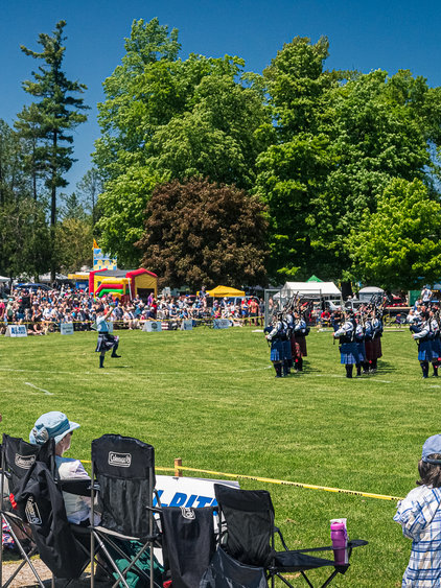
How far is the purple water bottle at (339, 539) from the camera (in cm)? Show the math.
Endpoints: (337, 518), (342, 565)
True size ≈ 30.5 cm
Apparent size = sqrt((342 - 337)^2 + (565 - 518)^2) = 47 px
Focal length ≈ 890 px
Depth = focal length * true size / apparent size = 890 * 30.5 / 47 = 577.6 cm
